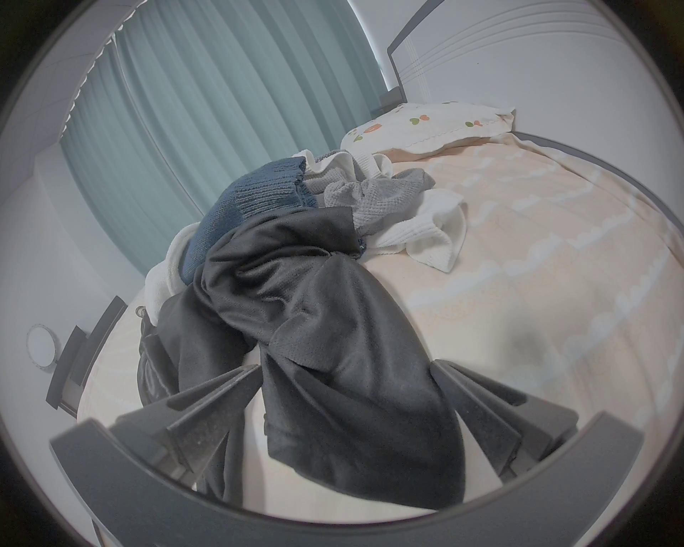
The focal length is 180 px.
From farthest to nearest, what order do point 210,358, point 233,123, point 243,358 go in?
point 233,123 > point 243,358 > point 210,358

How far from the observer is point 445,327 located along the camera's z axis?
109 mm

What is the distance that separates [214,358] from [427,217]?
0.190m

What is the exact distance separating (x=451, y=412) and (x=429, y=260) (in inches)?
4.41

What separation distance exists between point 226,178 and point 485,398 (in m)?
1.686

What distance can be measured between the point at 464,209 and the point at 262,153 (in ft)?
4.609

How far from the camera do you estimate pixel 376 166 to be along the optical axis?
0.726ft

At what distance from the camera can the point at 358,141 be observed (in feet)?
1.216

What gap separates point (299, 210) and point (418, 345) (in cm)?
13.9

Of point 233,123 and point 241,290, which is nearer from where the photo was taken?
point 241,290

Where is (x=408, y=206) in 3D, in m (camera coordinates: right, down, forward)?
(0.059, -0.060, 0.153)

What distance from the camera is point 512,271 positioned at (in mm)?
110

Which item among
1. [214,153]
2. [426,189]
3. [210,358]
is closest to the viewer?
[210,358]

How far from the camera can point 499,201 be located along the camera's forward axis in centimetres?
16.5

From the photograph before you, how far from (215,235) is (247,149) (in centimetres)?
135.8

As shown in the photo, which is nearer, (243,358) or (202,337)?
(202,337)

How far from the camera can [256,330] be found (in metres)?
0.118

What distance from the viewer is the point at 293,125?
3.312 ft

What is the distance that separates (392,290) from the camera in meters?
0.149

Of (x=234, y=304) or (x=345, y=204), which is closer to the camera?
(x=234, y=304)

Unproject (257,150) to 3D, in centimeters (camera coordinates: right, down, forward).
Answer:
(-60.0, -87.5, 109.0)

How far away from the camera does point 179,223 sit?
138.1 cm

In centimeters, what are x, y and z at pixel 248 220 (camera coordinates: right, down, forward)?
(-8.8, -5.0, 15.8)
